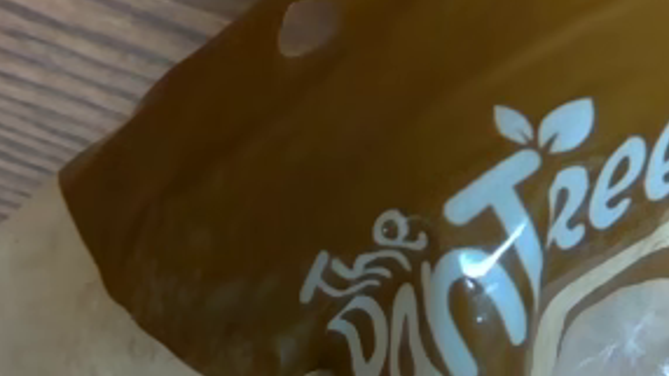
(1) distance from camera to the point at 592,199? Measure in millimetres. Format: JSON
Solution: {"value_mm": 74}
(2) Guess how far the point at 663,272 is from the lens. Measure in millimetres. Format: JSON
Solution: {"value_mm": 92}
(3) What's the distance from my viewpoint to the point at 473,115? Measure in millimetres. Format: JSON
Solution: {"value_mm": 71}
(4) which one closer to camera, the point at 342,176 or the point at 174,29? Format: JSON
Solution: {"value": "point at 342,176"}
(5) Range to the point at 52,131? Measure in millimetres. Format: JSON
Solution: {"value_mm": 213}
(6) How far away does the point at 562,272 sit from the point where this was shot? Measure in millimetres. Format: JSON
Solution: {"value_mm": 76}
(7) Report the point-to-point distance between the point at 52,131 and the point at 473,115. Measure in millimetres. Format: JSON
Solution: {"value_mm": 167}
